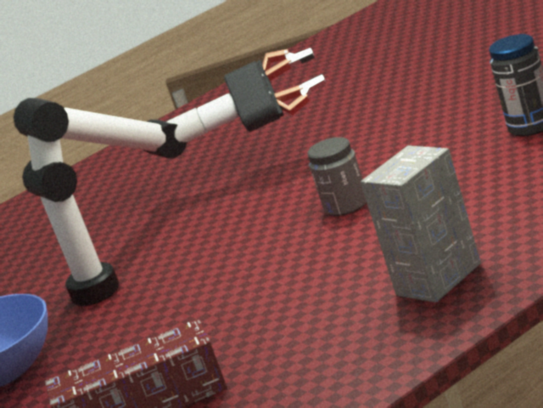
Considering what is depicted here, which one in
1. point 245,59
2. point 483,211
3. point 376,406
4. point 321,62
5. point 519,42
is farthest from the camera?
point 245,59

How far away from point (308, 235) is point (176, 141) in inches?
13.04

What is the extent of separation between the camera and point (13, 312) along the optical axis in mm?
2003

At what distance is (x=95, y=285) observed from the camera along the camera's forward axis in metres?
2.043

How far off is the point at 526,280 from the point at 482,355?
139 mm

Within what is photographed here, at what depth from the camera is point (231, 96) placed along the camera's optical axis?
2.256 metres

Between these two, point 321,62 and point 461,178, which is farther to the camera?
point 321,62

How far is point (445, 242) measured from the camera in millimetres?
1756

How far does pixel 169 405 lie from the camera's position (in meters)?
1.709

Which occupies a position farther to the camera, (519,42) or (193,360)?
(519,42)

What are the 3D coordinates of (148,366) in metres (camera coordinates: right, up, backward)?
(-0.147, -0.194, -1.686)

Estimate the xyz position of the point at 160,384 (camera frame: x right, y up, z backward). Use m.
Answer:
(-0.133, -0.216, -1.697)

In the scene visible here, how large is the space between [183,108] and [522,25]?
0.662 meters

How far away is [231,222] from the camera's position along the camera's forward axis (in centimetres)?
217.2

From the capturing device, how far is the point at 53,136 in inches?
77.61

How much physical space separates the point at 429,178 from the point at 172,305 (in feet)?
1.474

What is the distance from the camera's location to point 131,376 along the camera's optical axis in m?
1.684

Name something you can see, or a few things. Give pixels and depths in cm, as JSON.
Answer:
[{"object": "box", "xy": [421, 223], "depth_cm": 172.0}]
